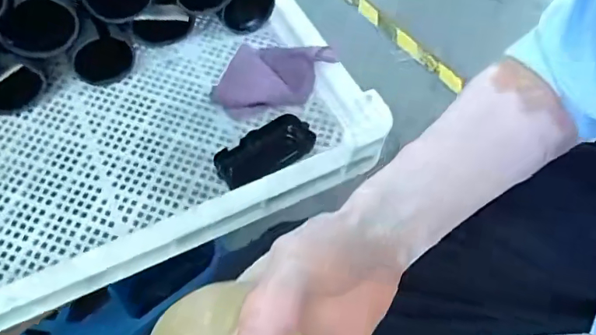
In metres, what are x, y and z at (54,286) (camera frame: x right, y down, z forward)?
(-0.221, 0.108, 0.425)

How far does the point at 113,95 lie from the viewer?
0.56 m

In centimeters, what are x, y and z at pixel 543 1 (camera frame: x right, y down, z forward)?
(90.8, -61.3, 181.8)

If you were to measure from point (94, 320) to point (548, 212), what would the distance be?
695mm

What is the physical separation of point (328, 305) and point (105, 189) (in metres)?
0.33

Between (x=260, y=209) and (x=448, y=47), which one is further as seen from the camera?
(x=448, y=47)

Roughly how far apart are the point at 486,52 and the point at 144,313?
1.71 metres

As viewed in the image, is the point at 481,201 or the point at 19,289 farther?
the point at 19,289

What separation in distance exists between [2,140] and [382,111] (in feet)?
1.37

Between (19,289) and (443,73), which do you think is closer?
(19,289)

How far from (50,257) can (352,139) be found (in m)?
0.32

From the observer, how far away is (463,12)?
187.2 cm

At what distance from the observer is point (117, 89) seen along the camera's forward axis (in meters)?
0.57

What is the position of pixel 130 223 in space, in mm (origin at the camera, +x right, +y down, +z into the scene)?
(-172, 58, 484)

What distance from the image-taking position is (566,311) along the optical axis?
0.38 metres

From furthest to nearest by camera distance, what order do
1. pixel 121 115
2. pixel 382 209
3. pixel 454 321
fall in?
1. pixel 121 115
2. pixel 454 321
3. pixel 382 209

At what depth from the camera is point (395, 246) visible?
284mm

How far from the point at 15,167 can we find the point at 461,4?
1.75 metres

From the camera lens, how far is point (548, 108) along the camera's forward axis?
32.8 cm

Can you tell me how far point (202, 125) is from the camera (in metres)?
0.55

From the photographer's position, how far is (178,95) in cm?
56.9

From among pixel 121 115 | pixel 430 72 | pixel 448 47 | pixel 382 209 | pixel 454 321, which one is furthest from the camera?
pixel 448 47

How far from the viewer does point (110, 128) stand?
0.54m
